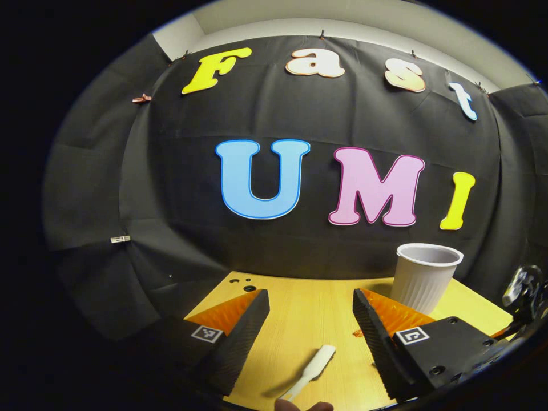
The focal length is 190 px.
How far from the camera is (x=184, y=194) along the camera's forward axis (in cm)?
65.2

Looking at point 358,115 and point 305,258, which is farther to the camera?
point 305,258

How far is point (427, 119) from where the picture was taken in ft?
1.43

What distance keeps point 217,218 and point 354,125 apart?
1.953ft

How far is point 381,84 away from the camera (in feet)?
1.44

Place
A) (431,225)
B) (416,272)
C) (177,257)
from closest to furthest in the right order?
(416,272)
(431,225)
(177,257)

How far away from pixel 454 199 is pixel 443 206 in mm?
72

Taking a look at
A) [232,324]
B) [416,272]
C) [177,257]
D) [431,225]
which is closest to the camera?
[232,324]

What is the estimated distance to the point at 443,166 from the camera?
455 millimetres

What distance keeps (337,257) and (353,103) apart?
64.0 cm

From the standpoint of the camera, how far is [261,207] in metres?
0.61

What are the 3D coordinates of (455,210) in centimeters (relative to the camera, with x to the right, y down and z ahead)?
(73.0, 2.3, 47.0)

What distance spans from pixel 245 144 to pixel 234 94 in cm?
23.1

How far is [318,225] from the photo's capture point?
616 mm

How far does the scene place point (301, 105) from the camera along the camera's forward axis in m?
0.51

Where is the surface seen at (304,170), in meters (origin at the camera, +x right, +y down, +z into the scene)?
(0.097, -0.131, 0.581)

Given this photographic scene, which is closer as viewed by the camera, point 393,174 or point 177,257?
point 393,174

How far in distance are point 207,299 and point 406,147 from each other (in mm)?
959

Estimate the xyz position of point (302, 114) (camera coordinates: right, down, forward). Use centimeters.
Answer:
(7.8, -33.5, 51.9)

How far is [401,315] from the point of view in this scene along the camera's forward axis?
0.07 metres

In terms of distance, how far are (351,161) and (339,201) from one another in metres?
0.16

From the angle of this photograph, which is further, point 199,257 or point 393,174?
point 199,257

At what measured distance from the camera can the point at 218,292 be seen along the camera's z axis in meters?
0.63
